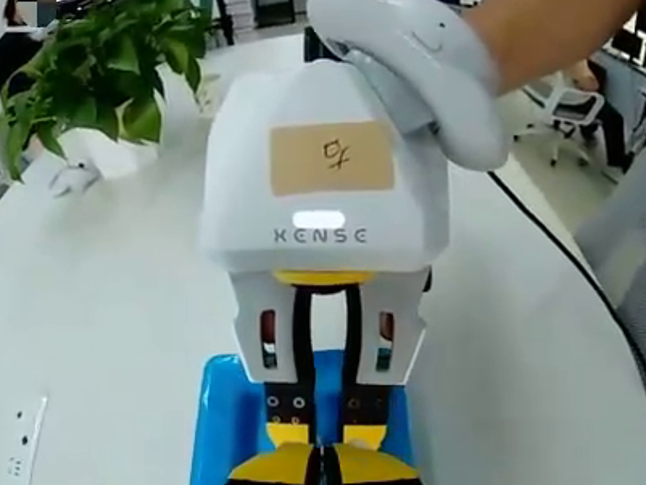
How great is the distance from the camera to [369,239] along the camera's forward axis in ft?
0.224

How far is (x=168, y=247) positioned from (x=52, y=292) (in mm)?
178

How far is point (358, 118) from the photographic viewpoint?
0.070 metres

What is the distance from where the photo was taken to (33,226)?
0.463 metres

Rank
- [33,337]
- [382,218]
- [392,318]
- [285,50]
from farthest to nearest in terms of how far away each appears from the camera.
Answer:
[285,50], [33,337], [392,318], [382,218]

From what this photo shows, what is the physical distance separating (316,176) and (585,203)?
6.847 feet

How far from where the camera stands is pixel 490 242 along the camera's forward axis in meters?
0.325

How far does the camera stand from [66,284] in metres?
0.337

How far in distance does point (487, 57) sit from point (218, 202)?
7.1 cm

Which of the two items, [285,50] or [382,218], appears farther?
[285,50]

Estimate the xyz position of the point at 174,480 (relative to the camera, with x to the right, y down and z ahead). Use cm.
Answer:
(-10.7, 16.5, 18.0)

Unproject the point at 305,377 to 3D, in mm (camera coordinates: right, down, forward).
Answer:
(-8, 61, 146)

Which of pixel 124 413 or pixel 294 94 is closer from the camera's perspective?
pixel 294 94

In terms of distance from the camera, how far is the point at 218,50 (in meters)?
1.345

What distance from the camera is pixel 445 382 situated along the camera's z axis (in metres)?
0.224

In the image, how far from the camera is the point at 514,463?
6.70 inches

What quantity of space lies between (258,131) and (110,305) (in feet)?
1.071

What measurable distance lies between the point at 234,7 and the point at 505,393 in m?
6.480

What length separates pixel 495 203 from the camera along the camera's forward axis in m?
0.370

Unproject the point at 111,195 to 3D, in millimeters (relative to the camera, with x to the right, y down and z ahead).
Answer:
(-338, -87, 473)

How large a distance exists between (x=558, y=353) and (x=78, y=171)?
0.738m

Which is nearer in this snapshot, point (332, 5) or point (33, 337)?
point (332, 5)

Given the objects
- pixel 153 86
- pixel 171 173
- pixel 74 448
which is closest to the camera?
pixel 74 448
